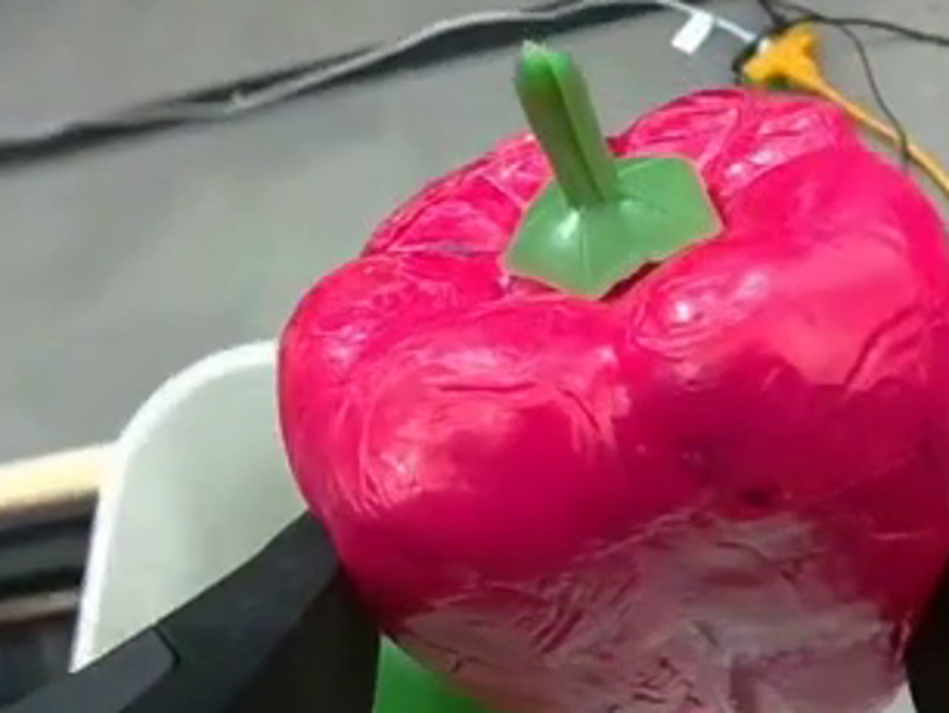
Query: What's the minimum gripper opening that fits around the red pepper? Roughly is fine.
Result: Roughly 6 cm.
